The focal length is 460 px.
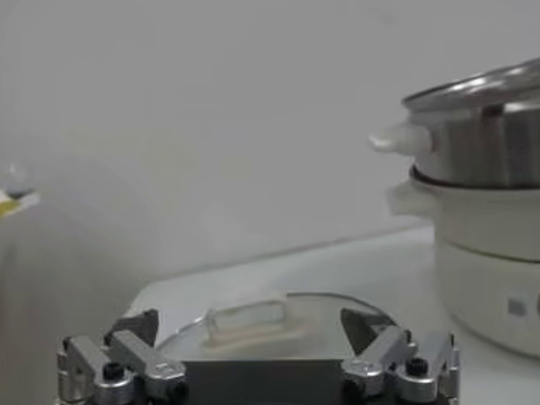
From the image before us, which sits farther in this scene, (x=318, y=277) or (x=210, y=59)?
(x=210, y=59)

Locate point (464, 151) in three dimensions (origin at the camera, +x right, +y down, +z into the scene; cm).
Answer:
(15.1, -4.0, 37.7)

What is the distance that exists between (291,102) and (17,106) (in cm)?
46.5

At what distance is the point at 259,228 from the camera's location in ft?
2.552

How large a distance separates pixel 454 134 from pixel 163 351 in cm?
38.7

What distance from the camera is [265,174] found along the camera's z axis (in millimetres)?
757

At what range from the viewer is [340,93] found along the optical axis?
2.377ft

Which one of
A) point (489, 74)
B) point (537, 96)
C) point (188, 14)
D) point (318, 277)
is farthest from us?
point (188, 14)

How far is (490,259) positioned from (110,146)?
1.958 ft

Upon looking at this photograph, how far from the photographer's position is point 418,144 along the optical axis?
0.413 meters

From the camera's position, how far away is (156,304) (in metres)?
0.684

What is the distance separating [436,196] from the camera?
1.374 ft

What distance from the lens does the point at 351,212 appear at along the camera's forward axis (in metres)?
0.765

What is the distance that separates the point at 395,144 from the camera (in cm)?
42.2

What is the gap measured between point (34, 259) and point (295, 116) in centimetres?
53.9

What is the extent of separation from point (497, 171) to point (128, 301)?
65.8cm

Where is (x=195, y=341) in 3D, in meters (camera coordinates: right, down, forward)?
(-0.089, 0.166, 0.538)

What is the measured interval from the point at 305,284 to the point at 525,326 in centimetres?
30.2

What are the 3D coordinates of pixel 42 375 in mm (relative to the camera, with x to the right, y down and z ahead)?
(-452, 343, 860)

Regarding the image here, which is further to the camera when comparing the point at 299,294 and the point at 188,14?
the point at 188,14

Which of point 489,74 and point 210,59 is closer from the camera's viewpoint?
point 489,74

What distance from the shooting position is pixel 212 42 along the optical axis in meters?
0.714

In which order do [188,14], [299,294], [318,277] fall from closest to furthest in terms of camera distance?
[299,294]
[318,277]
[188,14]
